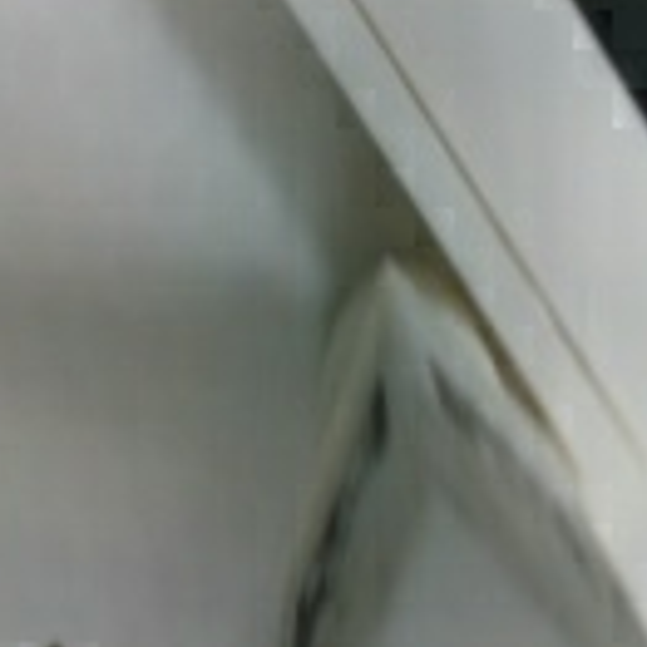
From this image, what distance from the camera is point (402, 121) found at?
119 mm

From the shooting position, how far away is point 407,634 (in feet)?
0.202

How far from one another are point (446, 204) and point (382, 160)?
1.09 inches

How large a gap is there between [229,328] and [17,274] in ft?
0.133

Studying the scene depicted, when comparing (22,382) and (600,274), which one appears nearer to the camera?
(600,274)

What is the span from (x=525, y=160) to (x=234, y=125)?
5.5cm

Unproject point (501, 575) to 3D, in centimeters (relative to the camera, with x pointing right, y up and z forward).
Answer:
(1.4, -1.1, 6.2)

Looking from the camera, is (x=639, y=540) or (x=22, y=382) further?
(x=22, y=382)

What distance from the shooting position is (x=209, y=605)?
15.6 centimetres

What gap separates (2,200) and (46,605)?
46 mm

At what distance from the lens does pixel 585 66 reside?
0.118 m

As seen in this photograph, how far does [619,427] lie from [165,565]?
8.7 centimetres

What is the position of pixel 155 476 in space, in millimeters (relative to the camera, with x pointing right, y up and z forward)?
(-33, -17, 154)

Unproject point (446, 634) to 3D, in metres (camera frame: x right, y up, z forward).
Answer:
(0.010, -0.014, 0.062)

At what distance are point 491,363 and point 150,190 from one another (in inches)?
2.60

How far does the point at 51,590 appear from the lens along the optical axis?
0.514 ft

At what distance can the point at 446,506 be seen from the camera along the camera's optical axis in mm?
61

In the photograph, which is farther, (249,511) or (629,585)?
(249,511)

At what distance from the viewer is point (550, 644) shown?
62mm

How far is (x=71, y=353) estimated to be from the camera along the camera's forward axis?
152mm

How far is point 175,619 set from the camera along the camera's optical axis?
0.157 m
